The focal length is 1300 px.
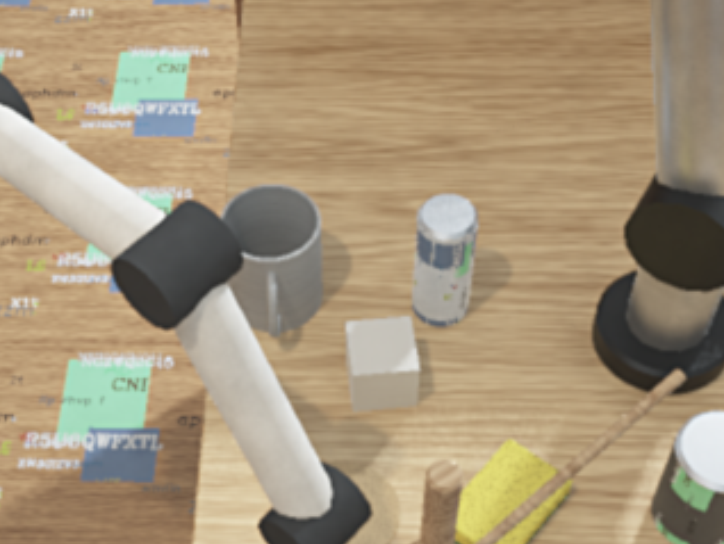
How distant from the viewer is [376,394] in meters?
1.161

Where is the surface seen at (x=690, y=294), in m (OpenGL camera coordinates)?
(0.274, -0.020, -1.117)

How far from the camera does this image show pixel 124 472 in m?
1.968

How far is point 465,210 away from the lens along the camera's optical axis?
3.777 feet

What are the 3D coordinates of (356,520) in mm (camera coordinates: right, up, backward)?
(-4, -169, -883)

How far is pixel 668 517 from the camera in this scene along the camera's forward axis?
107.7 cm

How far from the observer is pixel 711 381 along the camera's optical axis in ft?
3.914

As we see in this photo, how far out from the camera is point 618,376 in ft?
3.927

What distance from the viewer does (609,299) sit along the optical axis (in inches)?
47.87

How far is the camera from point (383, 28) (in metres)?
1.499

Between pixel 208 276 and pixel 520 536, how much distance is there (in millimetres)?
436
